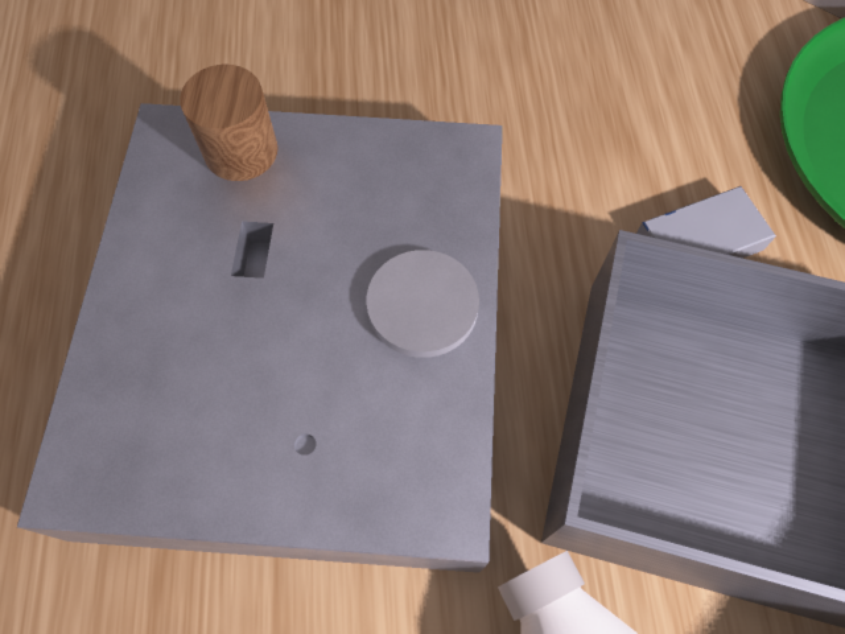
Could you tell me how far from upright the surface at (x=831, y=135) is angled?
90 degrees
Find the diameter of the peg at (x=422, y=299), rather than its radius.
4.6 cm
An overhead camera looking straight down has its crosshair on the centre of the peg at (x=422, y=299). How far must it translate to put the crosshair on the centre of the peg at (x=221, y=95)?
11.5 cm
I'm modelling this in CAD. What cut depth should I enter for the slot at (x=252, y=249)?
1.8 cm
